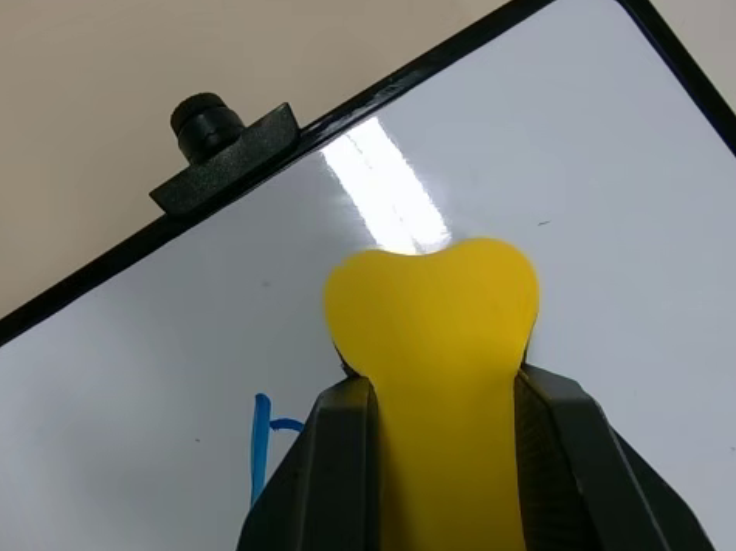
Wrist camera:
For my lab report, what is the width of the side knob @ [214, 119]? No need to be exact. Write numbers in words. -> One centimetre.
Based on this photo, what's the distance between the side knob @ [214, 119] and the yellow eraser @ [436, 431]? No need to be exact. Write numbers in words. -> Seven centimetres.
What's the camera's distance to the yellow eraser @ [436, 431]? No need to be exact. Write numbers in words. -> Ten centimetres.
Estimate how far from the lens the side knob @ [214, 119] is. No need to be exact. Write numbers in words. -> Eleven centimetres.
